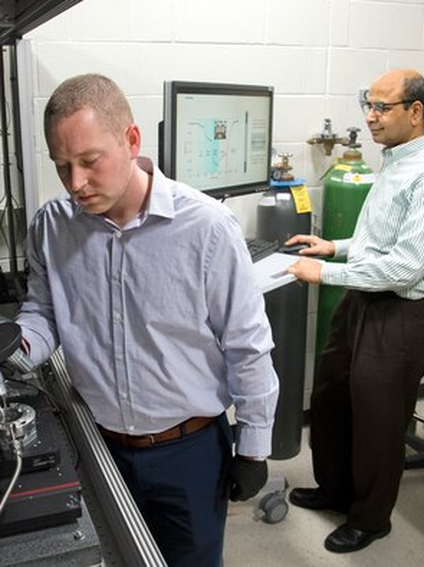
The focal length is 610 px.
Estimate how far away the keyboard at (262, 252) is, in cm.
217.0
